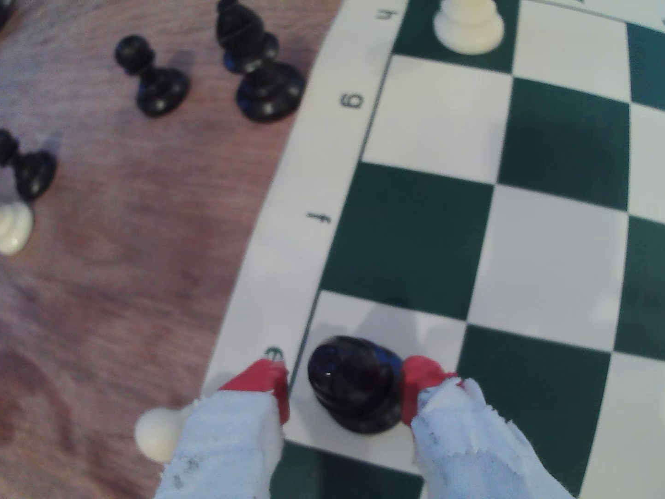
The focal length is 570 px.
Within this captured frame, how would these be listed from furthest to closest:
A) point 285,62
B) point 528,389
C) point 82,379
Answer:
point 285,62
point 82,379
point 528,389

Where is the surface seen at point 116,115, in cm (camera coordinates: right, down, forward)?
(-7.3, -4.5, 17.4)

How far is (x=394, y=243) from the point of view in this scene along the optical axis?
0.452 ft

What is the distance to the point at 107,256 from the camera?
154mm

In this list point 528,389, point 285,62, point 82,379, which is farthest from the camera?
point 285,62

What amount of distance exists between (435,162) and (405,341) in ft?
0.154

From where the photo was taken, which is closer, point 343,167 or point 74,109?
point 343,167

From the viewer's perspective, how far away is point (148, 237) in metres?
0.153

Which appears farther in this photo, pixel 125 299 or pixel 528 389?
pixel 125 299

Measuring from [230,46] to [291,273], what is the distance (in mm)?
60

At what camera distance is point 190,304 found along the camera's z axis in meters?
0.143

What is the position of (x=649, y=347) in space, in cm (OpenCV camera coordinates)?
(7.5, 2.3, 11.5)

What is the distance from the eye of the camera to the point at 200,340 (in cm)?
13.9

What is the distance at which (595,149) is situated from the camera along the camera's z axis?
0.136 m

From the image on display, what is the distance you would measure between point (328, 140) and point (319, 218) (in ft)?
0.076

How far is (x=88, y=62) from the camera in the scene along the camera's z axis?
0.621ft

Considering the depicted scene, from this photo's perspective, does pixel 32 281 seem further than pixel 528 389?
Yes

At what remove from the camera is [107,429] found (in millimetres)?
135

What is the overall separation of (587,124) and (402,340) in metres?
0.077

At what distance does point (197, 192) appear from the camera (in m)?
0.155

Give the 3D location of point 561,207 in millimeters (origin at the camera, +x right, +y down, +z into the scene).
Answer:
(57, -11, 132)

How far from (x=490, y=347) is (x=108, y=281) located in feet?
0.341
